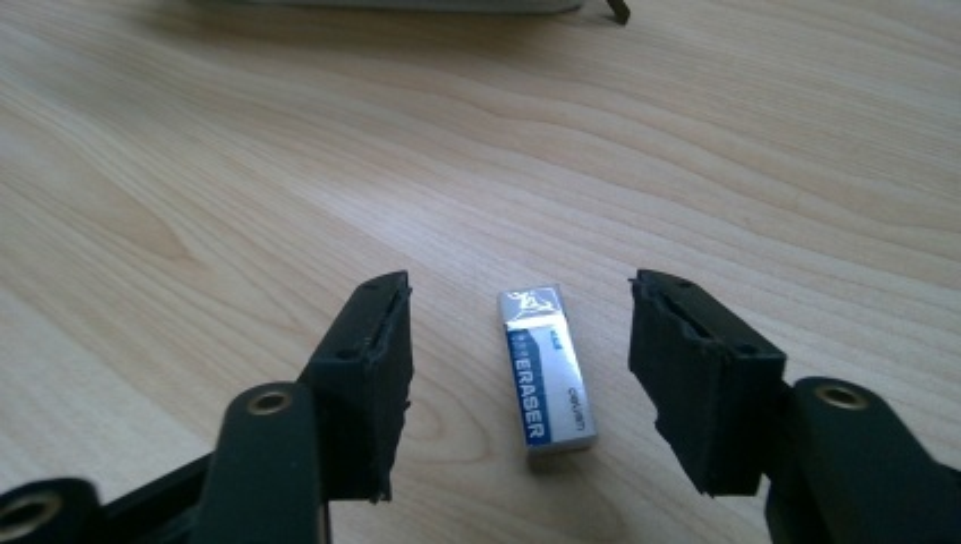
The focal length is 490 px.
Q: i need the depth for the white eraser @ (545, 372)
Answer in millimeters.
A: Estimated at 124 millimeters.
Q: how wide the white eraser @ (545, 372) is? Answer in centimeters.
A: Somewhere near 1.7 centimeters.
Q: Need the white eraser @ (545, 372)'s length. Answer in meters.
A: Somewhere around 0.042 meters.
